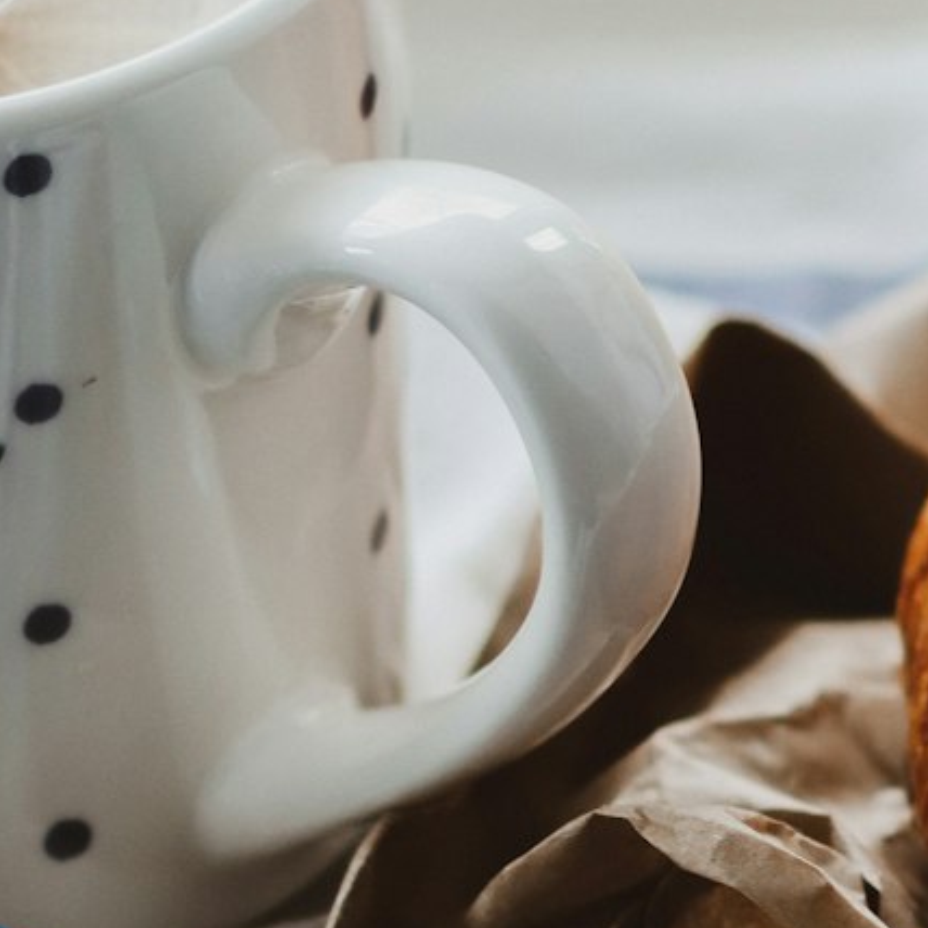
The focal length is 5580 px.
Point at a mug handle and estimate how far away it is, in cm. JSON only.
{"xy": [560, 417], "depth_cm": 50.7}
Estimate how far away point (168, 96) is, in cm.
50.4
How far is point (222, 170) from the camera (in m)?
0.512
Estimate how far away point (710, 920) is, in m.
0.545
